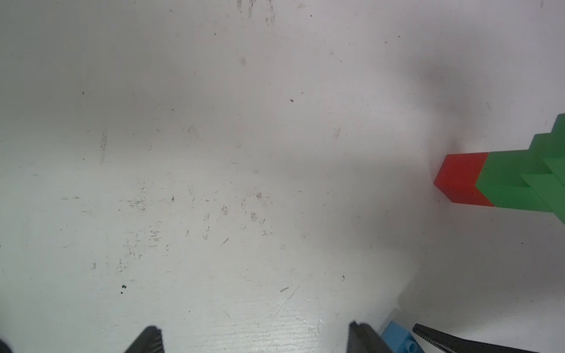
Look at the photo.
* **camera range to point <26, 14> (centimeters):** 16.2
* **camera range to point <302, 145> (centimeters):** 23.5
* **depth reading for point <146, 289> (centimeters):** 19.1
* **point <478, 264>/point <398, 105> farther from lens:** point <478, 264>
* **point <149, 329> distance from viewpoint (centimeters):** 8.9
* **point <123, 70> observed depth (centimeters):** 18.3
